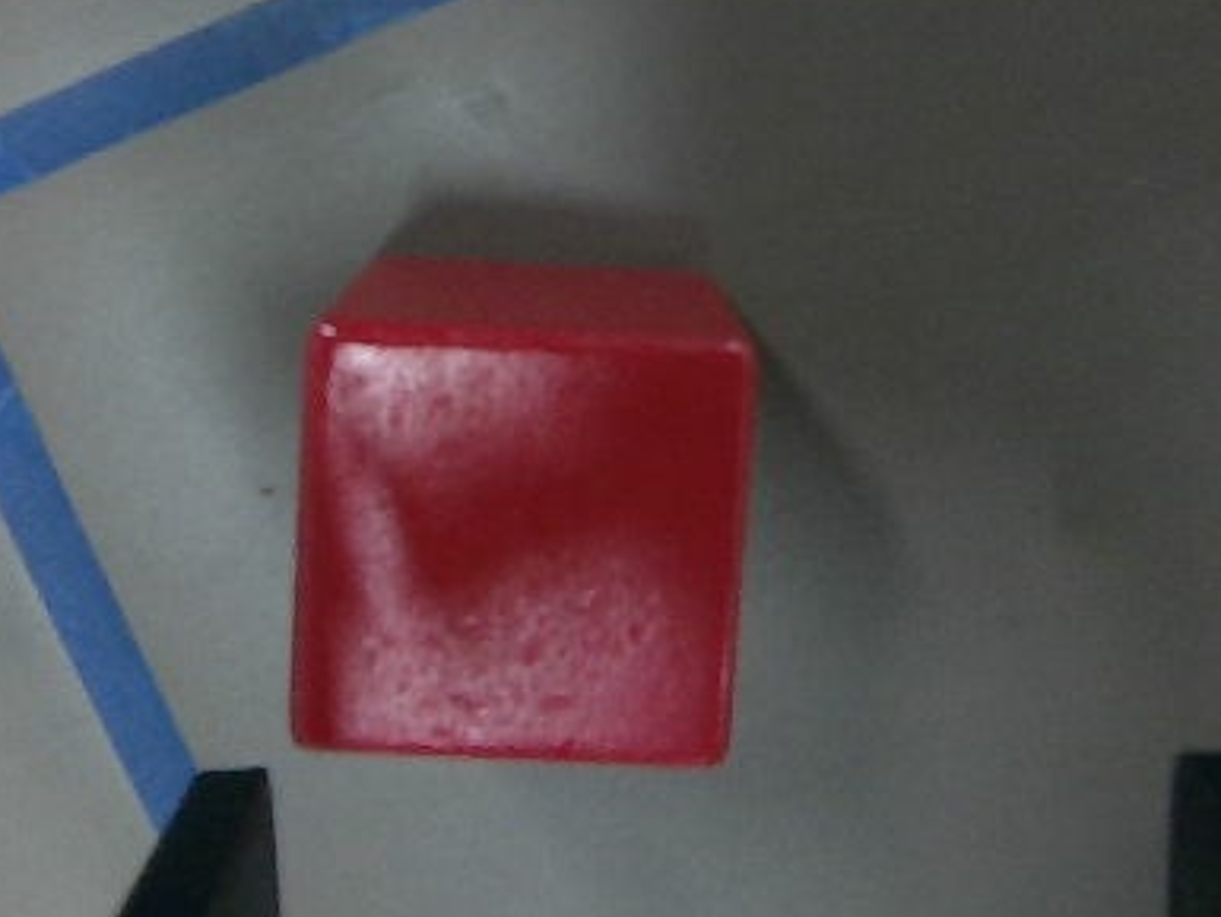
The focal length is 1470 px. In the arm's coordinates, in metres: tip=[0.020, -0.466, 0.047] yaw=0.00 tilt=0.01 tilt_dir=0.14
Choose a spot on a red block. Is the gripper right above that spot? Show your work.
Red block: at (521, 433)
Going straight down, the gripper lands at: (709, 773)
Gap right in the picture ≈ -0.020 m
Gap up in the picture ≈ 0.039 m
Picture right, in the arm's axes = (cos(yaw), sin(yaw)) = (cos(0.00), sin(0.00)) = (1.000, 0.000)
Picture up, in the arm's axes = (-sin(yaw), cos(yaw)) = (0.000, 1.000)
Move = gap right × picture right + gap up × picture up = -0.020 × (1.000, 0.000) + 0.039 × (0.000, 1.000) = (-0.020, 0.039) m
New position = tip + move = (0.020, -0.466) + (-0.020, 0.039) = (0.000, -0.427) m
Distance to move = √((-0.020)² + 0.039²) = 0.044 m
Lined up (within 0.02 m)? 0.044 ≥ 0.02, so no
